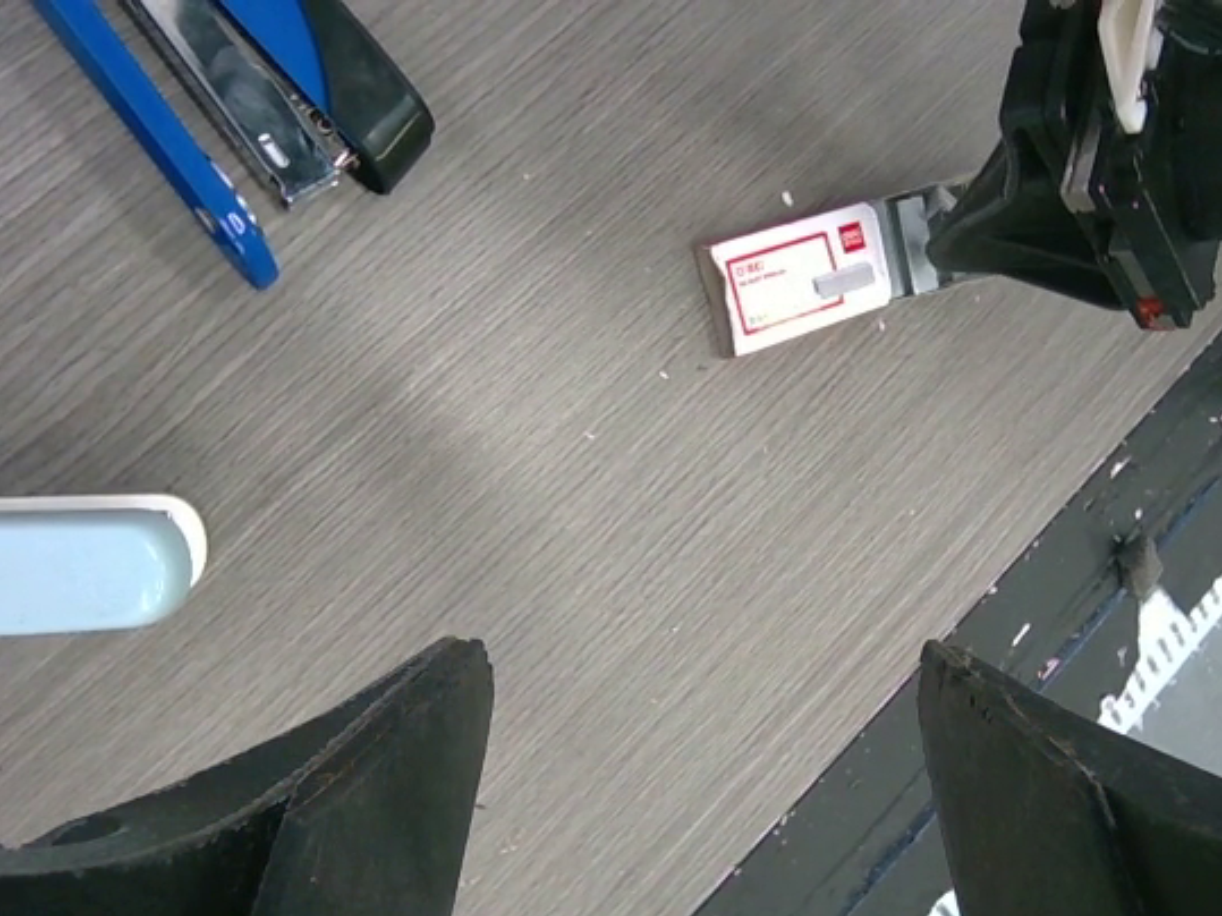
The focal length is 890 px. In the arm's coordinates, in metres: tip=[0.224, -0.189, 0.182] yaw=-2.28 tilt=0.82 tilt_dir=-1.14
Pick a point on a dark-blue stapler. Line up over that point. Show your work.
Dark-blue stapler: pixel (314, 103)
Spot straight below the gripper: (497, 535)
Offset right in the image ≈ -0.051 m
Offset up in the image ≈ 0.122 m
Image right, in the arm's axes = (cos(yaw), sin(yaw)) = (cos(-2.28), sin(-2.28)) = (-0.651, -0.759)
Image up, in the arm's axes = (-sin(yaw), cos(yaw)) = (0.759, -0.651)
Move = offset right × image right + offset up × image up = -0.051 × (-0.651, -0.759) + 0.122 × (0.759, -0.651) = (0.126, -0.041) m
Target = tip + move = (0.224, -0.189) + (0.126, -0.041) = (0.350, -0.230) m
Length of the move = √(0.126² + (-0.041)²) = 0.133 m
Already lined up (within 0.02 m)? 0.133 ≥ 0.02, so no
